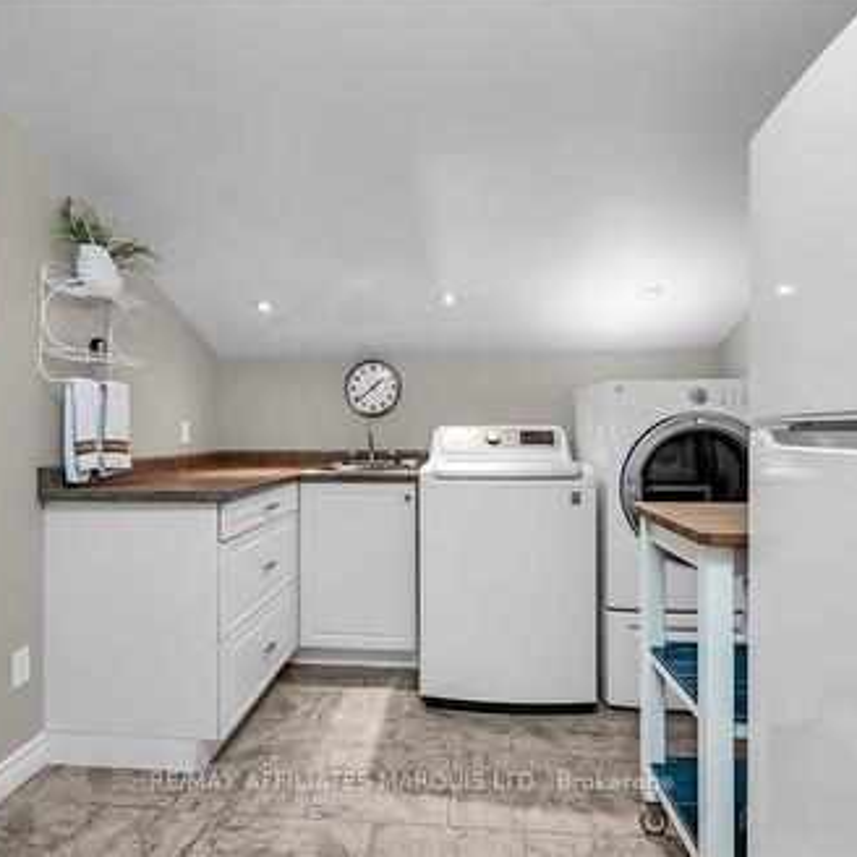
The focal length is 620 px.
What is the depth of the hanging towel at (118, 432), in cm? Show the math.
Edges: (116, 381), (116, 472)
Physical span: about 31.2 cm
Span in the image = 472 - 381 = 91 px
Distance = focal length * physical span / span in the image = 620 * 31.2 / 91 = 212.6 cm
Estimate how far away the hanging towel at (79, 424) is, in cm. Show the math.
Edges: (83, 378), (80, 484)
Physical span: about 33.6 cm
Span in the image = sqrt((83 - 80)^2 + (484 - 378)^2) = 106 px
Distance = focal length * physical span / span in the image = 620 * 33.6 / 106 = 196.5 cm
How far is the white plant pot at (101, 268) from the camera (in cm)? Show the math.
Edges: (98, 245), (98, 293)
Physical span: about 15.9 cm
Span in the image = 293 - 245 = 48 px
Distance = focal length * physical span / span in the image = 620 * 15.9 / 48 = 205.4 cm
